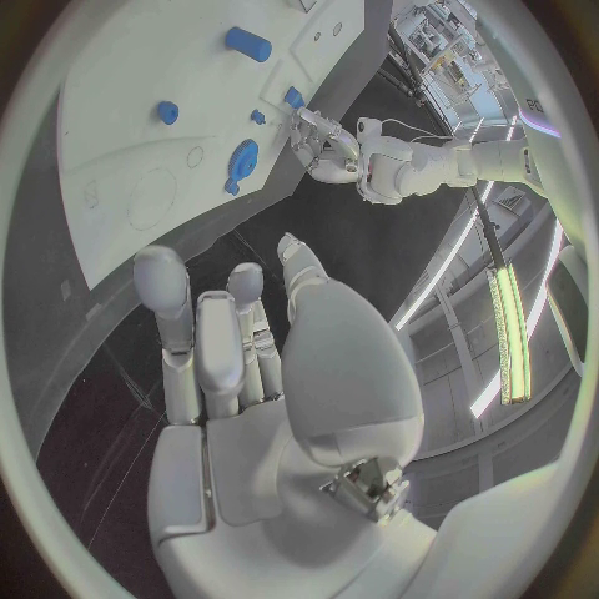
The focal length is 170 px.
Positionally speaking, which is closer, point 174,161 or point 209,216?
point 174,161

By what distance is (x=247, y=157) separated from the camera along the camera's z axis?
22.6 cm

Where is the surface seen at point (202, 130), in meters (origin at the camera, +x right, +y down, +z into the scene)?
(-0.100, -0.148, 0.133)

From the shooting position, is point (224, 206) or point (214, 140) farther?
point (224, 206)

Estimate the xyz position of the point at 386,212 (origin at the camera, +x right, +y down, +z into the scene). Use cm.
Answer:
(48.9, -36.3, 76.4)

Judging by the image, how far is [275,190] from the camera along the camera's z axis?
0.529 meters

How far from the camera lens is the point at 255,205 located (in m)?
0.467

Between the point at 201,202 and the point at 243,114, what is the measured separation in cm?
12.3

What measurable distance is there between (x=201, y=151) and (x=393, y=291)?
1066 millimetres

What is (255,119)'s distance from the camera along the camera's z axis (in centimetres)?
18.4

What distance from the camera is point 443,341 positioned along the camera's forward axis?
200.7cm

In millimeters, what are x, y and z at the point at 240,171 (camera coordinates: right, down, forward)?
(-86, -165, 235)

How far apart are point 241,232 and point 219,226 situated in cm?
67.7

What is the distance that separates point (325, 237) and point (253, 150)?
2.331ft

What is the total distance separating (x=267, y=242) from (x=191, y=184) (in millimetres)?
807

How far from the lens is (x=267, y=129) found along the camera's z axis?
0.766ft

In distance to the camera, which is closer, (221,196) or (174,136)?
(174,136)

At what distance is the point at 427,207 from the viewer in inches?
27.05

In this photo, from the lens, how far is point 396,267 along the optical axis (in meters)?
0.864

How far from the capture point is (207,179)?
0.201 metres

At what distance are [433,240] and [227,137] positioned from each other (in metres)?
1.055

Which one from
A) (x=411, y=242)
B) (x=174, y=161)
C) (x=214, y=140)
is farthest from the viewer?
(x=411, y=242)

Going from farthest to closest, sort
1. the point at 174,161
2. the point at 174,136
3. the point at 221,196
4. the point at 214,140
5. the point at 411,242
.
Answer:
the point at 411,242 > the point at 221,196 > the point at 214,140 > the point at 174,161 > the point at 174,136
